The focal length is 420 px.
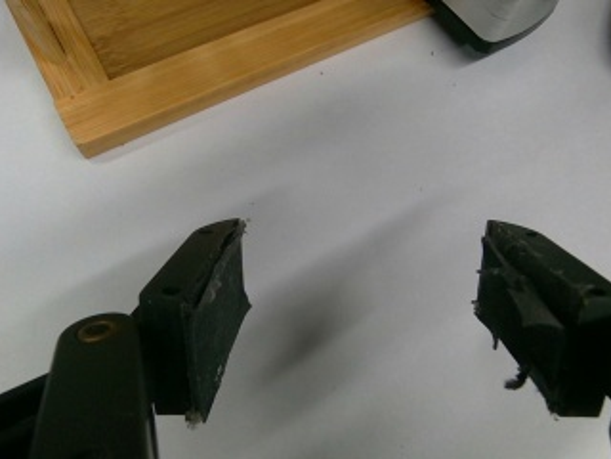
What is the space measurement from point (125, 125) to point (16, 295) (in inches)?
2.63

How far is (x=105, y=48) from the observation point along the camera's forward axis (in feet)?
0.539

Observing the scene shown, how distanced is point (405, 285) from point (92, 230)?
0.371 ft

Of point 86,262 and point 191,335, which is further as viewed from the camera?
point 86,262

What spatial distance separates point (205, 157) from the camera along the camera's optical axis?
159 mm

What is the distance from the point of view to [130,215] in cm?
15.1

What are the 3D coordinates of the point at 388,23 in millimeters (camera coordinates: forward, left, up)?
(179, -36, 90)

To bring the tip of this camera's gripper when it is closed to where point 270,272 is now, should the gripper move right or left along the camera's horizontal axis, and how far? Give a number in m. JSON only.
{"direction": "left", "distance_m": 0.028}

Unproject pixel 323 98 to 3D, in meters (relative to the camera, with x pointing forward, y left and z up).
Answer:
(0.171, -0.008, 0.054)

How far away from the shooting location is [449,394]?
142 millimetres

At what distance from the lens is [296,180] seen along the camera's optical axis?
0.525ft

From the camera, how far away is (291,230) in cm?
15.4

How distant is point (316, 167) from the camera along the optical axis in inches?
6.38

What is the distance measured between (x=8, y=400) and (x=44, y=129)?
0.414 feet

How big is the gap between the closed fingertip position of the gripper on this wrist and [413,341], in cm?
5.2

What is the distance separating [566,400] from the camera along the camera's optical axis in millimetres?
68

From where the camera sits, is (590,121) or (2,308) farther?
(590,121)

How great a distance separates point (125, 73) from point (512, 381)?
18.3cm

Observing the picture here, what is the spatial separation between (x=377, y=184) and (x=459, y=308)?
5.6 cm

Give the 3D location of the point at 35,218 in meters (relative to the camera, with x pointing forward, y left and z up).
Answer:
(0.148, 0.093, 0.004)

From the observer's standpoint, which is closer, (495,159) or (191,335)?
(191,335)

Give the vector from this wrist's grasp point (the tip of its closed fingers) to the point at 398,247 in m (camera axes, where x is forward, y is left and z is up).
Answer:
(0.043, -0.019, 0.001)

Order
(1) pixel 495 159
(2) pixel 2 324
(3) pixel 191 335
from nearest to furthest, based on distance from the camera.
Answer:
1. (3) pixel 191 335
2. (2) pixel 2 324
3. (1) pixel 495 159

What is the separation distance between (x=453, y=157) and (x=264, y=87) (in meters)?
0.083

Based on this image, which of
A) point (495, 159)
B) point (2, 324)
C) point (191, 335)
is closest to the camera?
point (191, 335)

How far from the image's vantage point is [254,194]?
0.157 metres

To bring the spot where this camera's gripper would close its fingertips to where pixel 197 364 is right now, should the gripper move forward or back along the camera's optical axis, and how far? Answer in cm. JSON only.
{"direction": "back", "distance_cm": 4.3}
